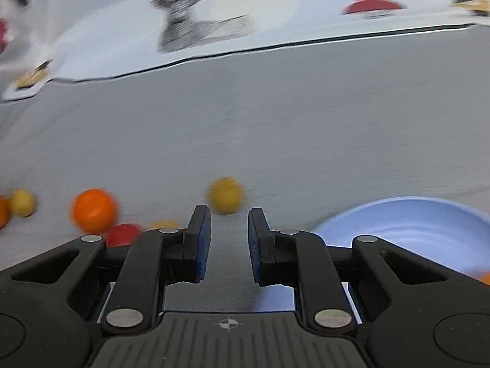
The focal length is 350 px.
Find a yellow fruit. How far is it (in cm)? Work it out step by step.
Pixel: (226, 192)
Edges: (213, 183), (238, 208)
Size in pixels = sqrt((238 - 213)**2 + (208 - 183)**2) = 35 px
Actual size ~ 2.8 cm
Distance from the camera = focal length * actual size / size in pixels = 350 * 2.8 / 35 = 28.0 cm
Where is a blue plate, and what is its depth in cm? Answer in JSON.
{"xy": [446, 232], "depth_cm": 21.2}
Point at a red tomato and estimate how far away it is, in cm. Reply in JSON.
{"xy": [121, 234], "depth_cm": 25.5}
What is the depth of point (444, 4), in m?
0.388
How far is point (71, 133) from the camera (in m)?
0.366
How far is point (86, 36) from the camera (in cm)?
48.8
